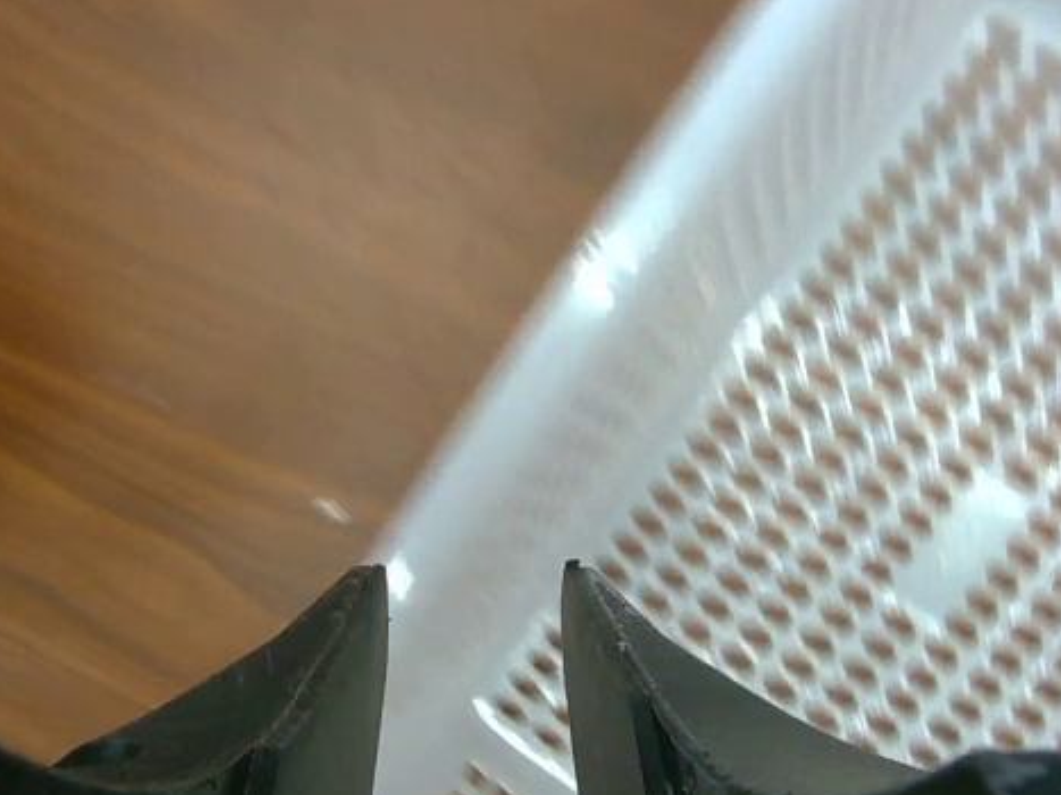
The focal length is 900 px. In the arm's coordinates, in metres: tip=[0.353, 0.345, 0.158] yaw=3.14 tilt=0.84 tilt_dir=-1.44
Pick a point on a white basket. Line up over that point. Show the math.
White basket: pixel (848, 382)
Going straight down, the gripper lands at: (512, 542)
Offset right in the picture ≈ 0.093 m
Offset up in the picture ≈ 0.041 m
Picture right, in the arm's axes = (cos(yaw), sin(yaw)) = (cos(3.14), sin(3.14)) = (-1.000, 0.002)
Picture up, in the arm's axes = (-sin(yaw), cos(yaw)) = (-0.002, -1.000)
Move = offset right × picture right + offset up × picture up = 0.093 × (-1.000, 0.002) + 0.041 × (-0.002, -1.000) = (-0.093, -0.041) m
New position = tip + move = (0.353, 0.345) + (-0.093, -0.041) = (0.260, 0.304) m
Distance to move = √((-0.093)² + (-0.041)²) = 0.102 m
Already lined up (within 0.02 m)? 0.102 ≥ 0.02, so no
